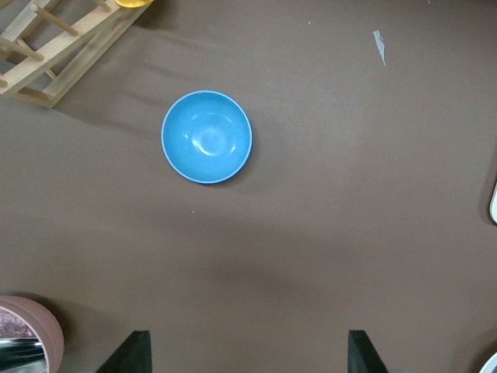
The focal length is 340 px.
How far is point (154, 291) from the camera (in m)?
0.58
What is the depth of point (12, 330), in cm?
56.6
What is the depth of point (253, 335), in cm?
58.9
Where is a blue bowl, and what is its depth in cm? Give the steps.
Position in the image: (206, 131)
Edges: (206, 91), (206, 183)
Size in the image = 183 - 91 = 92 px
Physical size ≈ 13.6 cm
Distance = focal length × physical size / size in the image = 340 × 13.6 / 92 = 50.3 cm
